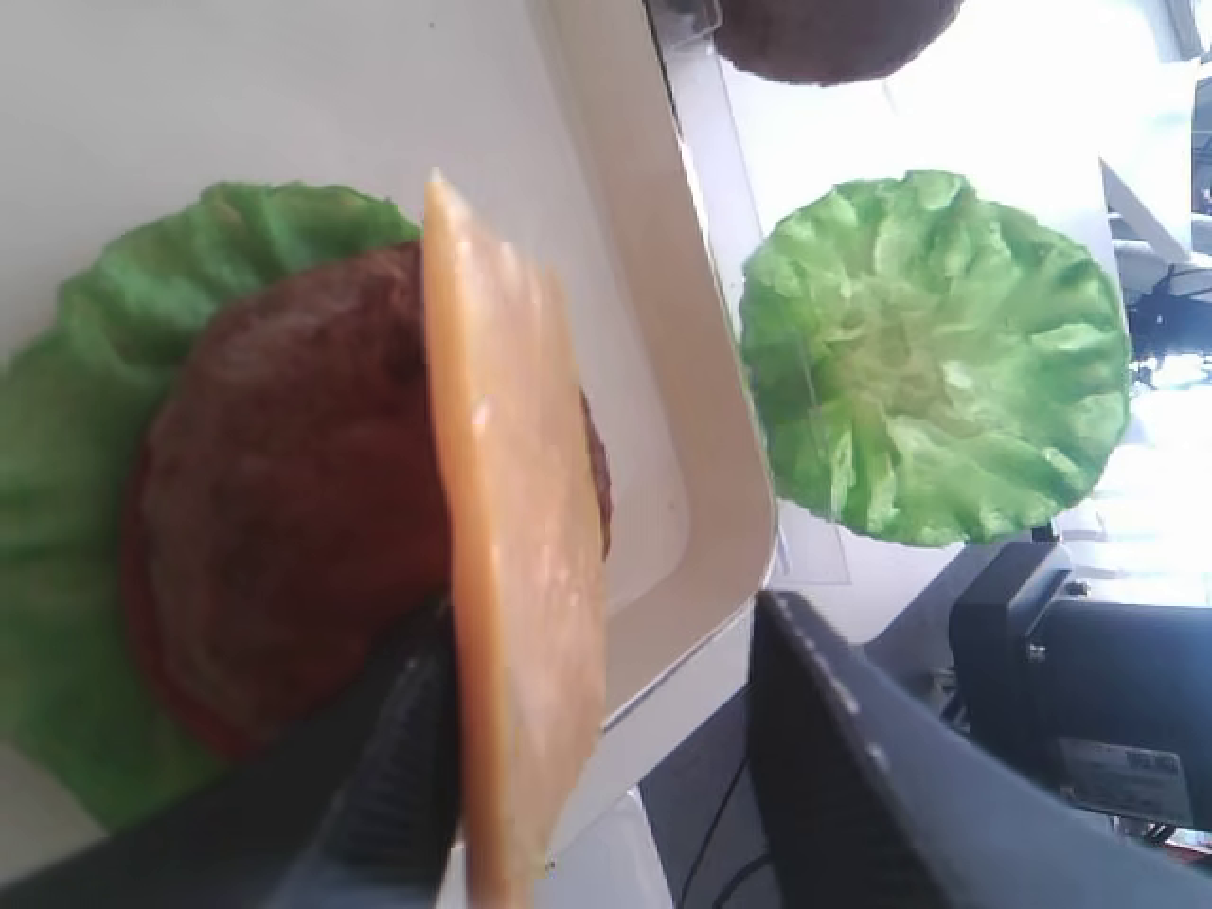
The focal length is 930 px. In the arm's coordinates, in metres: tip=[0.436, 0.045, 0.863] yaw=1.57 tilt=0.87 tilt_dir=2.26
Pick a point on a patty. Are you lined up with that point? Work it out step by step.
Patty: pixel (286, 550)
Where the gripper would land if lowered straight down: (301, 597)
Error right in the picture ≈ -0.024 m
Error up in the picture ≈ 0.010 m
Picture right, in the arm's axes = (cos(yaw), sin(yaw)) = (cos(1.57), sin(1.57)) = (0.001, 1.000)
Picture up, in the arm's axes = (-sin(yaw), cos(yaw)) = (-1.000, 0.001)
Move = error right × picture right + error up × picture up = -0.024 × (0.001, 1.000) + 0.010 × (-1.000, 0.001) = (-0.010, -0.024) m
Goal = tip + move = (0.436, 0.045) + (-0.010, -0.024) = (0.426, 0.021) m
Distance to move = √((-0.010)² + (-0.024)²) = 0.026 m
Lined up (within 0.02 m)? 0.026 ≥ 0.02, so no
